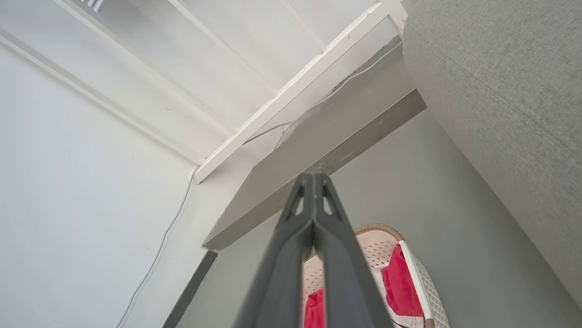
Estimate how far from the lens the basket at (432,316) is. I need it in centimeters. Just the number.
31.0
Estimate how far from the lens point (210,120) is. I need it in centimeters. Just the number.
102.9
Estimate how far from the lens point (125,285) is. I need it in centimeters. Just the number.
92.2
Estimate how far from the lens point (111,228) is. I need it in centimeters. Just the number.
89.0
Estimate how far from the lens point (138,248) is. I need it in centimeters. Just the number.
93.6
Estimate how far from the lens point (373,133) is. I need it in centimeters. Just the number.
74.5
